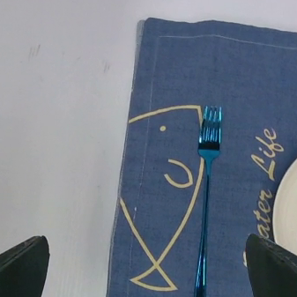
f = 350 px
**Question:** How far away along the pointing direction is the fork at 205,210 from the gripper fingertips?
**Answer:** about 15.3 centimetres

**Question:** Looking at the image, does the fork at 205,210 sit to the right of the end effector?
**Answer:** yes

